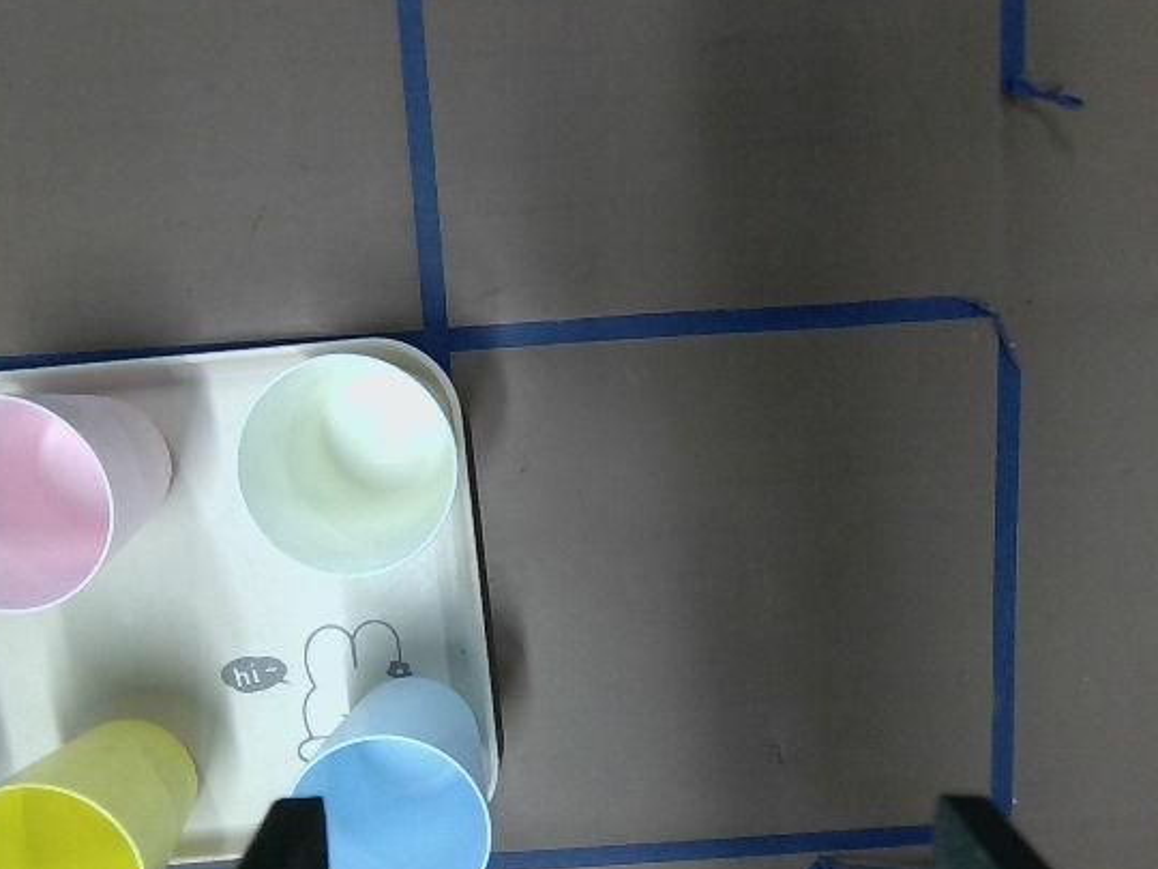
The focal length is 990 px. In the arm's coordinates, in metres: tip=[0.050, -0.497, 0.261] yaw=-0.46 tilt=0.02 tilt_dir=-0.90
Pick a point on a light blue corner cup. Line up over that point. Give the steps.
Light blue corner cup: pixel (397, 777)
Where the gripper would land: (582, 514)
Gap right in the image ~ -0.085 m
Gap up in the image ~ -0.117 m
Image right, in the arm's axes = (cos(yaw), sin(yaw)) = (cos(-0.46), sin(-0.46)) = (0.896, -0.444)
Image up, in the arm's axes = (-sin(yaw), cos(yaw)) = (0.444, 0.896)
Move = gap right * image right + gap up * image up = -0.085 * (0.896, -0.444) + (-0.117) * (0.444, 0.896) = (-0.128, -0.067) m
New position = tip + move = (0.050, -0.497) + (-0.128, -0.067) = (-0.078, -0.564) m
Length of the move = sqrt((-0.128)**2 + (-0.067)**2) = 0.144 m
Already lined up (within 0.02 m)? 0.144 >= 0.02, so no
